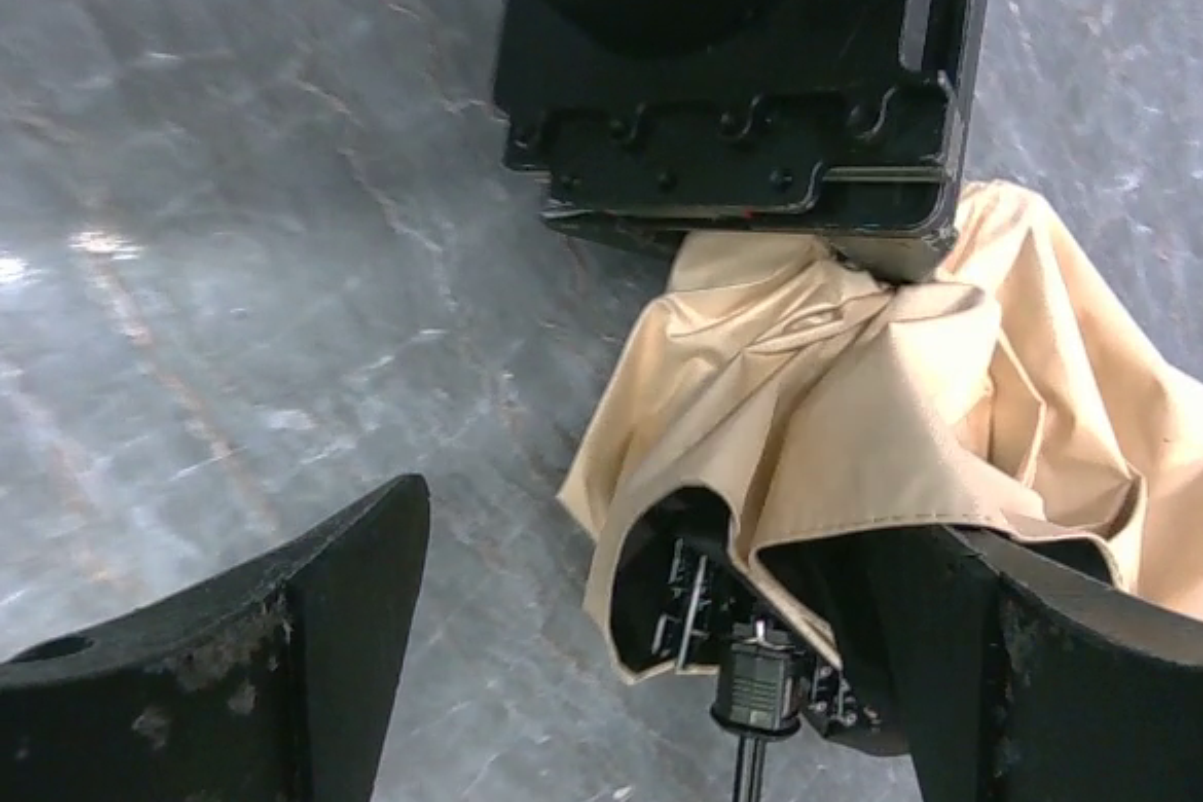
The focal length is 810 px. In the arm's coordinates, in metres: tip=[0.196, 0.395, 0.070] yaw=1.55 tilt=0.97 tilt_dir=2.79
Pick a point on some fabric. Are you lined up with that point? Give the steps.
Fabric: pixel (1008, 410)
Going straight down, the gripper lands at: (598, 487)
Offset right in the image ≈ 0.092 m
Offset up in the image ≈ 0.015 m
Image right, in the arm's axes = (cos(yaw), sin(yaw)) = (cos(1.55), sin(1.55)) = (0.021, 1.000)
Image up, in the arm's axes = (-sin(yaw), cos(yaw)) = (-1.000, 0.021)
Move = offset right × image right + offset up × image up = 0.092 × (0.021, 1.000) + 0.015 × (-1.000, 0.021) = (-0.013, 0.092) m
Target = tip + move = (0.196, 0.395) + (-0.013, 0.092) = (0.183, 0.487) m
Length of the move = √((-0.013)² + 0.092²) = 0.093 m
Lined up (within 0.02 m)? 0.093 ≥ 0.02, so no
